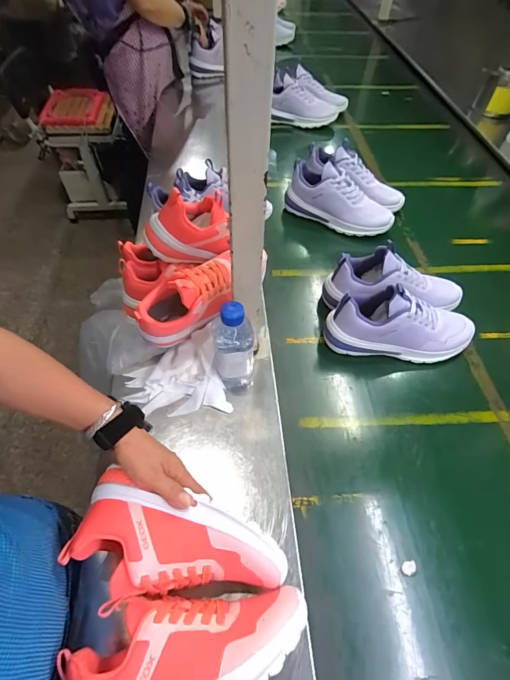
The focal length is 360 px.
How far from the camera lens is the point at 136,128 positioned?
1197 millimetres

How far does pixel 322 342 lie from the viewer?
0.68 m

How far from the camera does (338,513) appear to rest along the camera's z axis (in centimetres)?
49.9

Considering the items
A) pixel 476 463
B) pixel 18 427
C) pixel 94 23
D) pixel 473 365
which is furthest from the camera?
pixel 18 427

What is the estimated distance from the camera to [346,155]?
83.5cm

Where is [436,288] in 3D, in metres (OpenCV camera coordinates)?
(0.346, -0.098, 0.681)

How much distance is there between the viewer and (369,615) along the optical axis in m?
0.44

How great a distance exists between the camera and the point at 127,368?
23.17 inches

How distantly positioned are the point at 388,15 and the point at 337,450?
7.758ft

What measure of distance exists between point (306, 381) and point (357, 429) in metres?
0.12

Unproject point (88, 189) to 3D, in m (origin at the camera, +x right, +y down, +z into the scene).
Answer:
(-0.797, -0.718, 1.706)

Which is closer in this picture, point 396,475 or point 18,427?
point 396,475

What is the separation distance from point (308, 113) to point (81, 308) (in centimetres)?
115.5

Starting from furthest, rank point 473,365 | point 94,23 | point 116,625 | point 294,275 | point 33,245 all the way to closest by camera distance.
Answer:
point 33,245
point 94,23
point 294,275
point 473,365
point 116,625

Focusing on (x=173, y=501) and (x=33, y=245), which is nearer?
(x=173, y=501)

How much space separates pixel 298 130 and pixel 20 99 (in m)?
1.19

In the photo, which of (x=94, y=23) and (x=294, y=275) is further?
(x=94, y=23)

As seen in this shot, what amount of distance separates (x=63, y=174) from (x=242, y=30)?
1726mm

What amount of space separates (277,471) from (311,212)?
61.7cm

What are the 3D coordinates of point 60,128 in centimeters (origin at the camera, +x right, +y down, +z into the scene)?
(-80.4, -87.4, 147.1)

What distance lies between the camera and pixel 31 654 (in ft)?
1.11

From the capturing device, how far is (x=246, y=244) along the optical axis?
0.43 metres

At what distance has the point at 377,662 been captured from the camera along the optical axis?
1.355 ft
